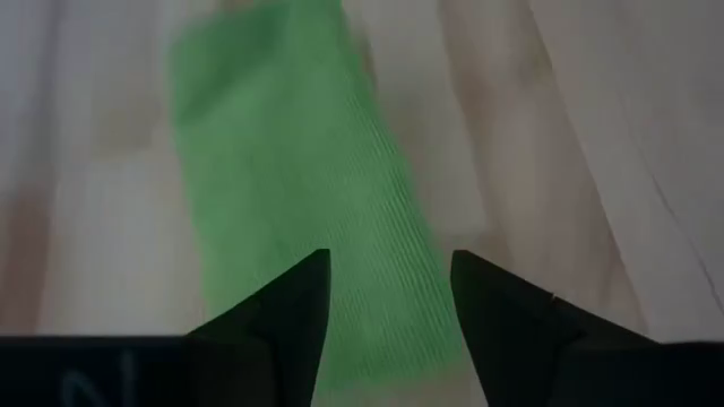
[request] dist pixel (625, 241) to pixel (570, 284) in mm?
[reply] 31 mm
[request] Let me know the depth of pixel (311, 390).
A) 164 mm
B) 85 mm
C) 44 mm
[reply] B
[request] closer to camera: pixel (584, 250) or pixel (320, 29)?
A) pixel (584, 250)
B) pixel (320, 29)
[reply] A
[request] camera to pixel (372, 23) distance pls
A) 456 mm
B) 212 mm
[reply] B
[request] Would you say pixel (625, 241) or pixel (93, 161) is farther from the camera?
A) pixel (93, 161)
B) pixel (625, 241)
[reply] A
[request] Where along the depth axis is pixel (570, 284), counting from the camera?
A) 335 mm
B) 156 mm
[reply] B
[request] What distance separates pixel (311, 390) from pixel (93, 161)?
A) 213 mm
B) 457 mm
[reply] A
